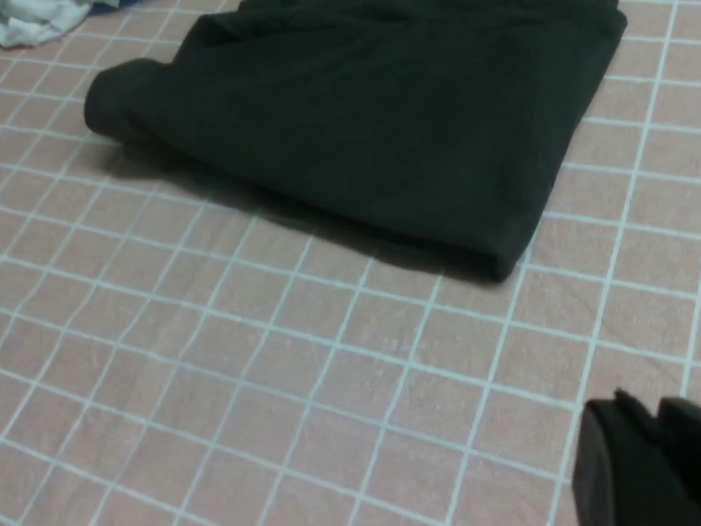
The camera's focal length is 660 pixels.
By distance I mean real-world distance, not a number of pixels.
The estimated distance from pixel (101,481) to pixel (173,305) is 11.5cm.
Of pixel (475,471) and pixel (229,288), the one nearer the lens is pixel (475,471).
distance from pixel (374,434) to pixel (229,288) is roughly 14.4cm
